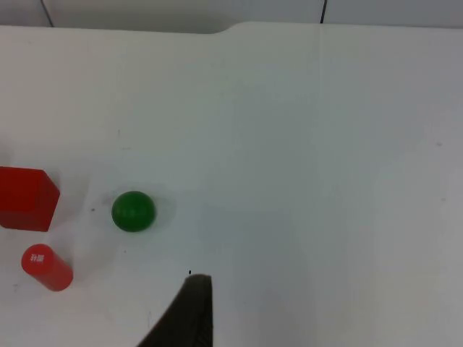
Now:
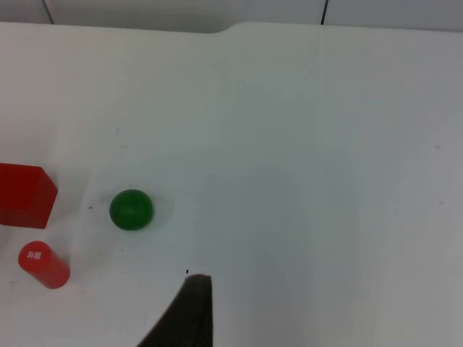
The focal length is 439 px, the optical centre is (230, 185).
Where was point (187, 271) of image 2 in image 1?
[189, 272]
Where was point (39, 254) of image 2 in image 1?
[42, 256]
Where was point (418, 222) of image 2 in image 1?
[420, 219]
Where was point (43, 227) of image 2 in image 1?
[46, 230]
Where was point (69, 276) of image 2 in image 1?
[72, 279]
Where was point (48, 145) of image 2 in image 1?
[50, 148]
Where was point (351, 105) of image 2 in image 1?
[352, 103]
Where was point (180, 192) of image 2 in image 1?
[182, 193]
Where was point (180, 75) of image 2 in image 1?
[180, 76]
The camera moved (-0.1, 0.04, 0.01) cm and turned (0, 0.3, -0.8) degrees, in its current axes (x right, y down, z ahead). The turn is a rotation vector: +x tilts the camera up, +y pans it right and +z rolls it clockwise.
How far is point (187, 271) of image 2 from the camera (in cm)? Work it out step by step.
Match in image 1: (189, 272)
Lens distortion: small
Corrected for the turn = (189, 272) rotated by (0, -0.3, 0.8) degrees = (185, 271)
Disparity in x = 185 - 187 = -2 px, too small to triangulate
Depth by eye: about 45.2 cm
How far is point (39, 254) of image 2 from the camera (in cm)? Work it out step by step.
Match in image 1: (42, 256)
Lens distortion: small
Corrected for the turn = (42, 256) rotated by (0, -0.3, 0.8) degrees = (38, 254)
Disparity in x = 38 - 39 = -1 px, too small to triangulate
Depth by eye: about 39.6 cm
